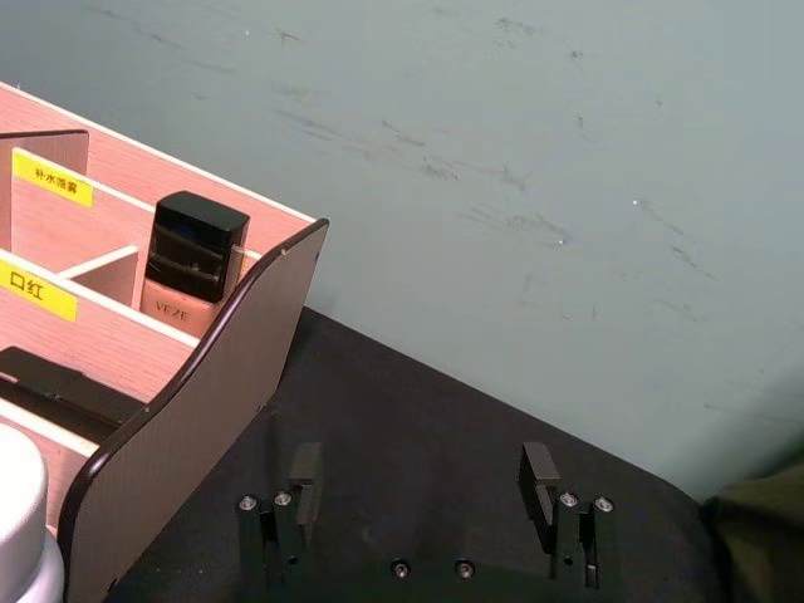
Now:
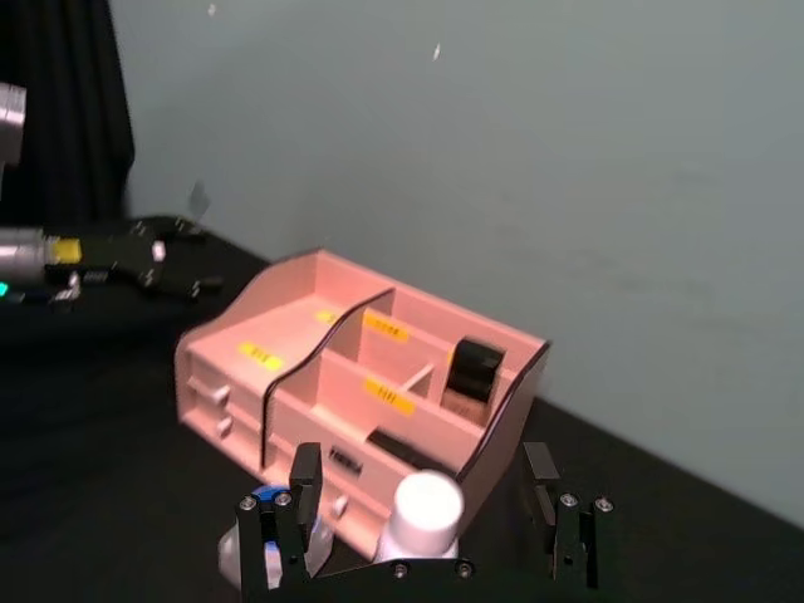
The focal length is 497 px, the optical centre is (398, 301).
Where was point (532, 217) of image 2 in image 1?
[314, 68]
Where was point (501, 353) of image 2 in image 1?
[239, 220]
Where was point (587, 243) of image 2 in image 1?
[383, 108]
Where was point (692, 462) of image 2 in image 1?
[486, 382]
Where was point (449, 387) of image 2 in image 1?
[150, 273]
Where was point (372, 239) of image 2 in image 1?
[87, 89]
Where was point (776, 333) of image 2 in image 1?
[582, 229]
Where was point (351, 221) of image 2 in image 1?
[50, 58]
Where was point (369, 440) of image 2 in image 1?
out of view
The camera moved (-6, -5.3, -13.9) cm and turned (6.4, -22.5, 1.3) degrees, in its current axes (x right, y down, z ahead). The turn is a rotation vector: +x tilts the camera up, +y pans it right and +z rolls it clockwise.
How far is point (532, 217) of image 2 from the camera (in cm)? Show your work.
In image 1: (314, 68)
Lens distortion: small
With the camera's turn undone = (314, 68) rotated by (-6.4, 22.5, -1.3) degrees = (507, 131)
Shift in y = 131 − 217 = -86 px
Pixels from centre = 131 − 301 = -170 px
Depth = (focal length × move down − pixels from centre × move ahead) ÷ shift = (497 × (-5.3) − (-170) × (-13.9)) ÷ (-86) = (-2634.1 − 2363) ÷ (-86) = -4997.1 ÷ (-86) = 58.1 cm
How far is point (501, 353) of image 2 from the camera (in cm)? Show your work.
In image 1: (239, 220)
Lens distortion: small
With the camera's turn undone = (239, 220) rotated by (-6.4, 22.5, -1.3) degrees = (439, 280)
Shift in y = 280 − 353 = -73 px
Pixels from centre = 280 − 301 = -21 px
Depth = (focal length × move down − pixels from centre × move ahead) ÷ shift = (497 × (-5.3) − (-21) × (-13.9)) ÷ (-73) = (-2634.1 − 291.9) ÷ (-73) = -2926 ÷ (-73) = 40.1 cm
